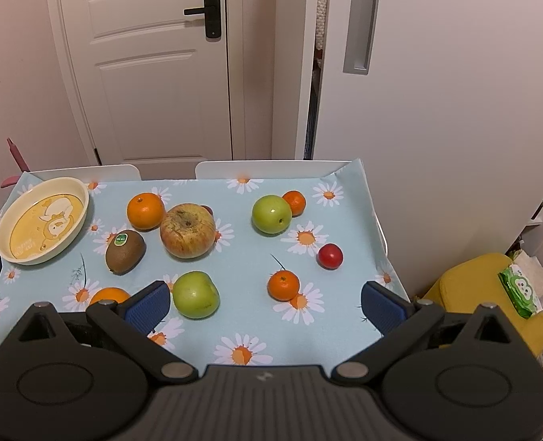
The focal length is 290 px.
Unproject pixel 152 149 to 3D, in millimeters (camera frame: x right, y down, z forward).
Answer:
(-624, -371, 1449)

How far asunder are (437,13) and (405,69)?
13.1 cm

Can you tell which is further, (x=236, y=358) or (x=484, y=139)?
(x=484, y=139)

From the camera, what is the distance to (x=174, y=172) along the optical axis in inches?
61.76

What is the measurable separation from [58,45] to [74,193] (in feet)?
3.62

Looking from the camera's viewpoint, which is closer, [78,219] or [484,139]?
[78,219]

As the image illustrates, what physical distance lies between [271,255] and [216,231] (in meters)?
0.09

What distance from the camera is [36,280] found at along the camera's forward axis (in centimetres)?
34.5

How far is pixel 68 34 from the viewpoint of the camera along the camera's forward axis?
0.93 m

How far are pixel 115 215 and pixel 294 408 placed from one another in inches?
18.90

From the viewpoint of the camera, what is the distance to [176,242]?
35.4 centimetres

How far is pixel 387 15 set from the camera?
0.38 metres

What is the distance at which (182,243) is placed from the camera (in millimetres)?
354

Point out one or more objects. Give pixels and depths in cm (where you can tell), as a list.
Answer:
- kiwi [124,251]: 35.8 cm
- yellow stool [487,287]: 72.2 cm
- big reddish apple [188,229]: 36.0 cm
- table [343,306]: 35.3 cm
- cream plate [4,247]
- red tomato [329,255]: 38.1 cm

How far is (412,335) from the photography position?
6.9 centimetres

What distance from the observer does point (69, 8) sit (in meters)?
0.84

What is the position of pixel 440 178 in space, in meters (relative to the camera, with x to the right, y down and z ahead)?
(0.408, -0.099, 0.636)

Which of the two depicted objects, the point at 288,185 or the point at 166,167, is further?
the point at 166,167
